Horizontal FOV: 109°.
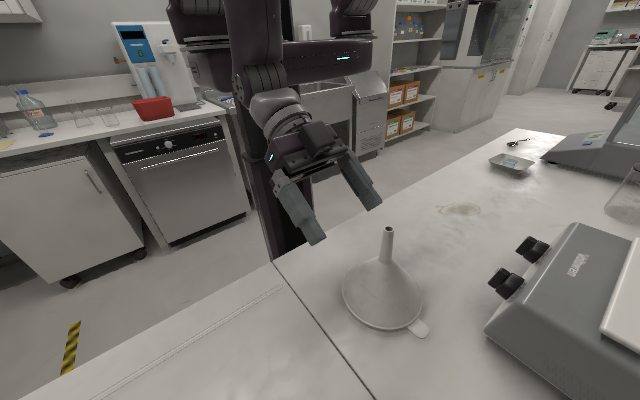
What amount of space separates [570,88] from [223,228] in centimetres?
823.3

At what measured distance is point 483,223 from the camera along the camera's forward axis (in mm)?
461

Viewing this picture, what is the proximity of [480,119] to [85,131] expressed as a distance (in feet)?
15.551

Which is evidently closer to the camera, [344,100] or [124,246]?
[124,246]

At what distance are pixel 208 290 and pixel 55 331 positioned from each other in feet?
2.616

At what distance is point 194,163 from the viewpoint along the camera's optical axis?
155.1 cm

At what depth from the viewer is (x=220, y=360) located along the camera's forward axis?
0.932ft

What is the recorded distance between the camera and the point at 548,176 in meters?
0.594

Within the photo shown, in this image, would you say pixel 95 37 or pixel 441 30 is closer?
pixel 95 37

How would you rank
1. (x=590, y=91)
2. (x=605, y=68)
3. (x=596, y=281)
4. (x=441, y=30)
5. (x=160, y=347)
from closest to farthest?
(x=596, y=281)
(x=160, y=347)
(x=441, y=30)
(x=605, y=68)
(x=590, y=91)

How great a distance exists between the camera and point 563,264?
26.5 cm

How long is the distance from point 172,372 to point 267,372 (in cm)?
11.5

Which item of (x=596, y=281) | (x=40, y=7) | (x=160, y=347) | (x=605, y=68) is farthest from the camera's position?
(x=605, y=68)

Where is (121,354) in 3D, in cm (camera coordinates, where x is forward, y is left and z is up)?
(29.7, 25.4, -19.8)

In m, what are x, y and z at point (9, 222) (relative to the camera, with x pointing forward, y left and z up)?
(1.204, 1.610, -0.117)

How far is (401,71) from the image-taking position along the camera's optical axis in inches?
112.34

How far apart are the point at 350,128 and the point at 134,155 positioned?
71.12 inches

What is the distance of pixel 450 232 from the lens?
445 mm

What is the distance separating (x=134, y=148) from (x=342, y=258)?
58.49 inches

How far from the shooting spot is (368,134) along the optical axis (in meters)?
2.661

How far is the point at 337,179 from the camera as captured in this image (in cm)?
253.0

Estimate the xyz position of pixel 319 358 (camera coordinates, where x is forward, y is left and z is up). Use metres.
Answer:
(0.279, 0.001, -0.190)

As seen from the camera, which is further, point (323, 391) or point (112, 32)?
point (112, 32)
